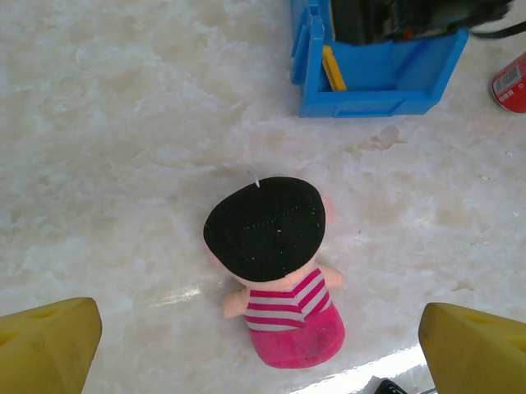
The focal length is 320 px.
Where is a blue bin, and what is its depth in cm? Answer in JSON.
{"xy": [391, 78], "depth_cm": 41.8}
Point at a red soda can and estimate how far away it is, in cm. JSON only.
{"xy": [508, 84], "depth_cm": 39.8}
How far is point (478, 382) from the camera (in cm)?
7.2
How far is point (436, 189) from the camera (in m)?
0.39
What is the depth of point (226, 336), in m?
0.34
